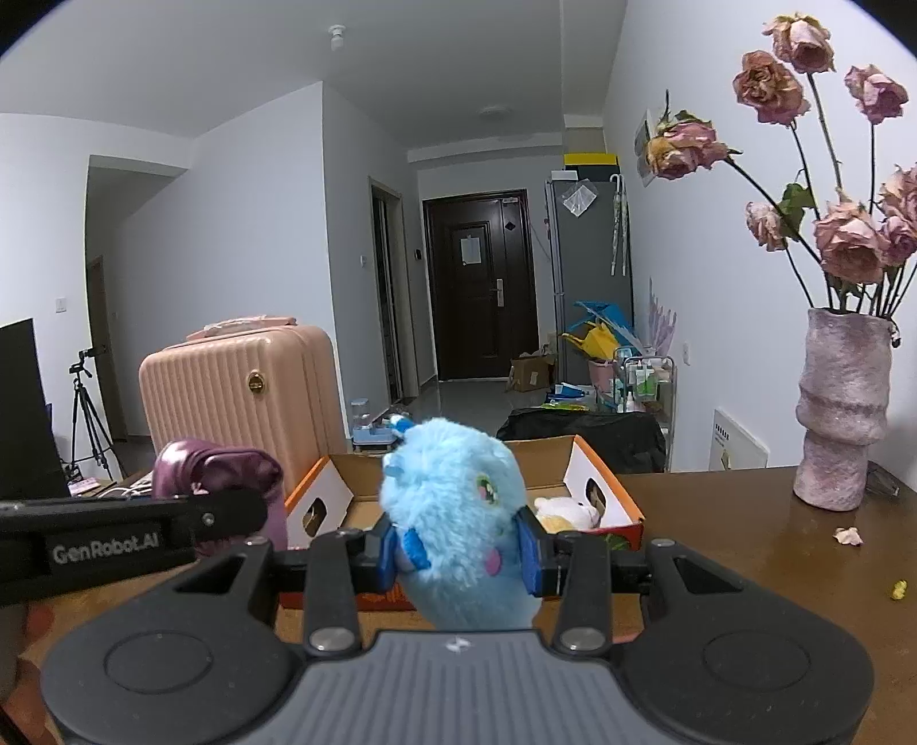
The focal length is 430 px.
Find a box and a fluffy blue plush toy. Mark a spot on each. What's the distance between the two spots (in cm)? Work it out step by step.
Box: pixel (559, 466), depth: about 54.2 cm
Fluffy blue plush toy: pixel (453, 490), depth: about 11.7 cm
Difference across the image: about 13.8 cm
Depth difference = 54.2 - 11.7 = 42.5 cm
Straight-line distance = sqrt(difference across the image^2 + depth difference^2) = sqrt(13.8^2 + 42.5^2) = 44.7 cm
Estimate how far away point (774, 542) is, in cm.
34.9
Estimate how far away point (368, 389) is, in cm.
327.2
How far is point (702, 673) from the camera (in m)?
0.043
